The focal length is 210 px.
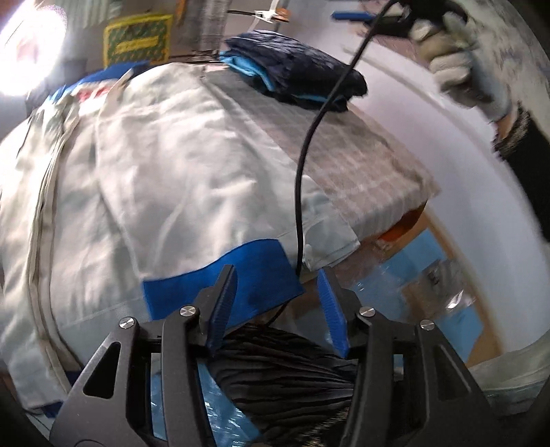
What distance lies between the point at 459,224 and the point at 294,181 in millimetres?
1037

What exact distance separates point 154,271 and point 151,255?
0.013 metres

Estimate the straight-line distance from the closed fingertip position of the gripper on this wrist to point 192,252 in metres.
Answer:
0.069

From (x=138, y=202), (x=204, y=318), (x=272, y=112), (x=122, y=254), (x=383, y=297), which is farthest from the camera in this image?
(x=383, y=297)

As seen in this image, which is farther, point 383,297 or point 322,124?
point 383,297

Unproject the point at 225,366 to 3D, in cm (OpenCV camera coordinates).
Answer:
(-7.8, 22.8, 26.1)

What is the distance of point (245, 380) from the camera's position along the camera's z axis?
234 millimetres

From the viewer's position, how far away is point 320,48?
1.121 meters

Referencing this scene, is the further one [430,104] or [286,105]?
[430,104]

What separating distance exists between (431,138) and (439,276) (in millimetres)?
696

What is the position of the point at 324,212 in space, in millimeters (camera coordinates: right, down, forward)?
(48, -5, 209)

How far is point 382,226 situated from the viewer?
282 millimetres

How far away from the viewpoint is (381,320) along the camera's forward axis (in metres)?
0.068

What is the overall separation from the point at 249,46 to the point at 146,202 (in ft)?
1.447

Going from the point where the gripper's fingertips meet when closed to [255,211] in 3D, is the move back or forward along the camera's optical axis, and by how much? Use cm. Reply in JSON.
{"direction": "forward", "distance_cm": 6.2}

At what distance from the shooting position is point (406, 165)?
0.399 meters

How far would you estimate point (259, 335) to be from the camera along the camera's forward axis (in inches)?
12.86

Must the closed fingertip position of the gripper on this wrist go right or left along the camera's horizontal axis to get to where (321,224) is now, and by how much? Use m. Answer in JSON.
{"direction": "right", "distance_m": 0.043}

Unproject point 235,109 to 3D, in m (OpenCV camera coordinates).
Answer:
(-0.063, -0.168, 0.297)

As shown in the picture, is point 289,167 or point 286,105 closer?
point 289,167

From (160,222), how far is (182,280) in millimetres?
58

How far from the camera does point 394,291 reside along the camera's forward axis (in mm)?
580

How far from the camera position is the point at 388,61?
2.558ft

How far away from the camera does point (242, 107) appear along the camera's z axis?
13.76 inches

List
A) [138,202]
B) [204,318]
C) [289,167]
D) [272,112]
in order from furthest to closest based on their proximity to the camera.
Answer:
[272,112], [289,167], [138,202], [204,318]

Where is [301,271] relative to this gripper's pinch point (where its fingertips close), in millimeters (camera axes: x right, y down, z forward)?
(23, 14, 55)

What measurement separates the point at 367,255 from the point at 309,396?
0.520 m
